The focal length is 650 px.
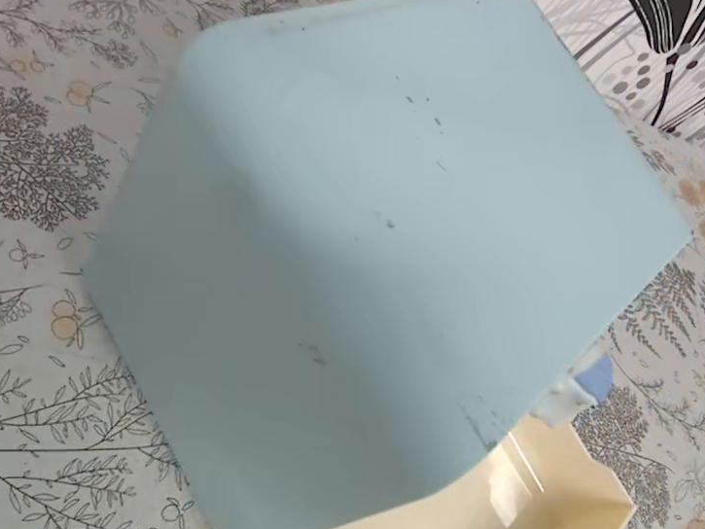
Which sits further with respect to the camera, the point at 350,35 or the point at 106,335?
the point at 106,335

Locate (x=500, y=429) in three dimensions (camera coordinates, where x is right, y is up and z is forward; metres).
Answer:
(0.038, -0.039, 0.172)

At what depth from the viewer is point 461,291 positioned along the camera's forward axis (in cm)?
18.4

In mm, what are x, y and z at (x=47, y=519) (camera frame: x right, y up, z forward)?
(-115, -89, 265)

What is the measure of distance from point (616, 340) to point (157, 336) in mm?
345

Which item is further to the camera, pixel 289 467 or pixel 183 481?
pixel 183 481

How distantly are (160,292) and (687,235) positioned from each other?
0.665ft

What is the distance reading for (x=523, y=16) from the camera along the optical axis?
26.3 centimetres

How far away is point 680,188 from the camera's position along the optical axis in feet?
2.037

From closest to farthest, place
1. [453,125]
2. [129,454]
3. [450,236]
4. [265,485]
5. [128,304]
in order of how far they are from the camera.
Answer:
[450,236] → [453,125] → [265,485] → [128,304] → [129,454]

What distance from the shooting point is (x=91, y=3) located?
1.191 ft

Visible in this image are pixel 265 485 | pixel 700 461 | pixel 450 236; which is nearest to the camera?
pixel 450 236

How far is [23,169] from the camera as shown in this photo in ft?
1.015

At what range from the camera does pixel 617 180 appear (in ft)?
0.813

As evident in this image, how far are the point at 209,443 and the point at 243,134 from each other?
0.125 meters

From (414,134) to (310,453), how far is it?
9.5cm

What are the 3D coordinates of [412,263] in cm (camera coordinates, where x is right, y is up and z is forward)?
(1.7, 0.1, 17.9)

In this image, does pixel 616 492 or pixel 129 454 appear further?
pixel 616 492

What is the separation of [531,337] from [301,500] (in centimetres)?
8.8

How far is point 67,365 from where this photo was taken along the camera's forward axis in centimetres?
28.8

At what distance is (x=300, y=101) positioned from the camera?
0.182 m

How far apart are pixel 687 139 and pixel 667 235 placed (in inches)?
20.52

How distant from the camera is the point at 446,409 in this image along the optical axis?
16.8 cm
